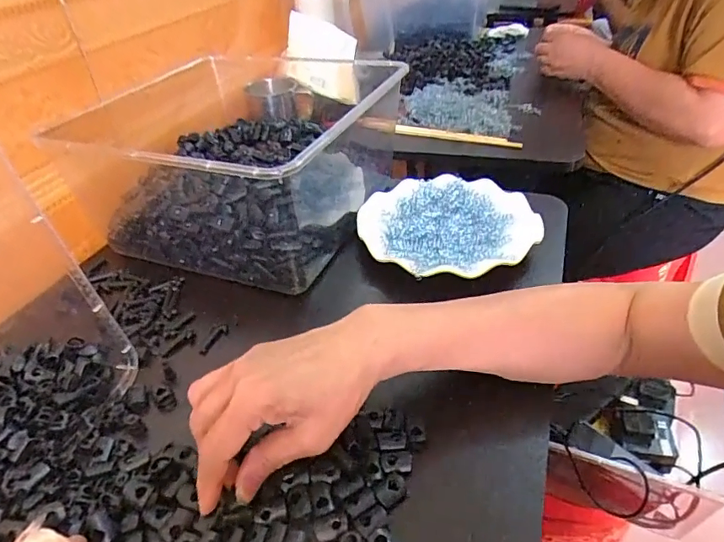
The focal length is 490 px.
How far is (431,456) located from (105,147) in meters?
0.477

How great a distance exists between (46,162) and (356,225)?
1.047 ft

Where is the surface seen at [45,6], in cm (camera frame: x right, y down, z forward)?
(-30.7, -25.8, 47.1)

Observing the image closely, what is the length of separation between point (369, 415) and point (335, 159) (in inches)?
12.72

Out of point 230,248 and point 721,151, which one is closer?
point 230,248

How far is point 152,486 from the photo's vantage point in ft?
1.013

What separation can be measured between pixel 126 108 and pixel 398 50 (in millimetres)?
728

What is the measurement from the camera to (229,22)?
809 mm

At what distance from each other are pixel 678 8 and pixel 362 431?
78.3 centimetres

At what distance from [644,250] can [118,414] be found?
88.9cm

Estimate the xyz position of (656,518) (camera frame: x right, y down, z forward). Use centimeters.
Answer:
(38.3, 32.2, 63.5)

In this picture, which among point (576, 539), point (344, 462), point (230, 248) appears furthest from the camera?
point (576, 539)

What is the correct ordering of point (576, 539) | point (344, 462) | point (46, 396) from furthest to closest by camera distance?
point (576, 539) > point (46, 396) > point (344, 462)

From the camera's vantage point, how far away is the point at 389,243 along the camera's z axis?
494 mm

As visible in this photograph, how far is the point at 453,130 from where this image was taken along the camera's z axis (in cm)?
74.5

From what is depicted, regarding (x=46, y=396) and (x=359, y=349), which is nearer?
(x=359, y=349)

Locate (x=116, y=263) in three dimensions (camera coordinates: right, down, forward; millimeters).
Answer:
(-272, -9, 539)

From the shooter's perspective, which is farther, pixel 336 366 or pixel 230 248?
pixel 230 248

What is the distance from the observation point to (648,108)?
0.779 metres

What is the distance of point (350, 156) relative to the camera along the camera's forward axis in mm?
618

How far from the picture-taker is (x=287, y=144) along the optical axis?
599 mm

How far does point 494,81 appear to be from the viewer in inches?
36.29

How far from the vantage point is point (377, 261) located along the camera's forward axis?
1.580 feet
